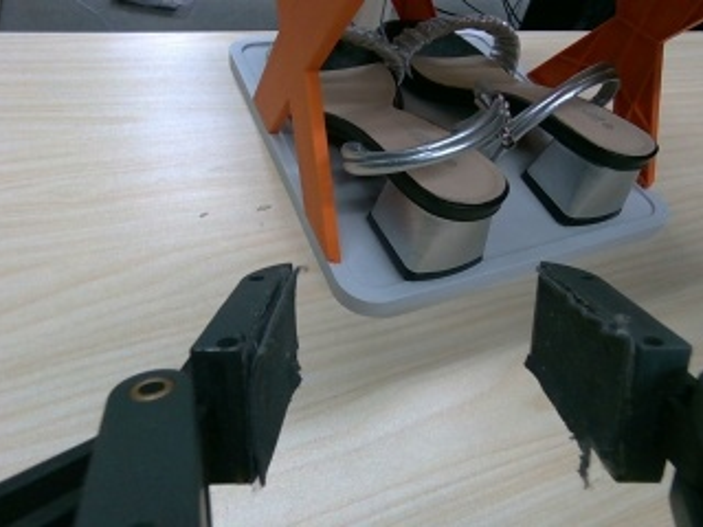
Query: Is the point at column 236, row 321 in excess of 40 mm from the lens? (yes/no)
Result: yes
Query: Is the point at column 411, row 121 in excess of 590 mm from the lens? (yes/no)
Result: no
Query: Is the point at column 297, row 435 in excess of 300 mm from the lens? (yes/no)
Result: no
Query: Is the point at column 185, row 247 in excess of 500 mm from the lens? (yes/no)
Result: no
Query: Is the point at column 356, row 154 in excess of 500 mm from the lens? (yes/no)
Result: no
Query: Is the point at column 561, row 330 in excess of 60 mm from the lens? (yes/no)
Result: yes
